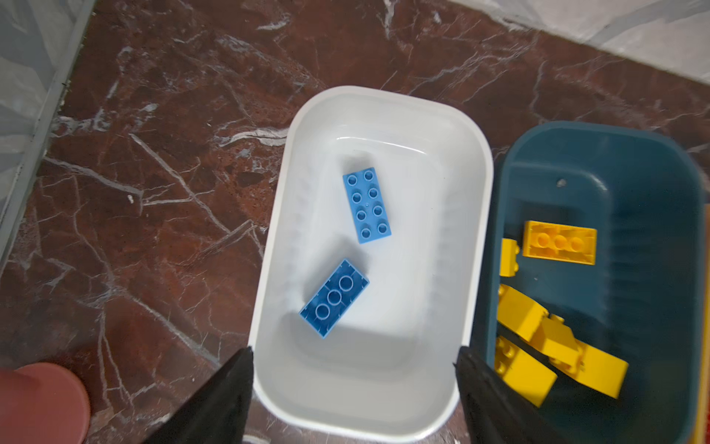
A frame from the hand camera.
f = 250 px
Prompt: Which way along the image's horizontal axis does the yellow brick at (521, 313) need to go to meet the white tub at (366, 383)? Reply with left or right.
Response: left

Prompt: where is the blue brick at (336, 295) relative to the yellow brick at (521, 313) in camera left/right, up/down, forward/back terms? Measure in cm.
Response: left 16.7; up 1.3; forward 0.9

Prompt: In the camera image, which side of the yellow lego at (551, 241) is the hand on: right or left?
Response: left

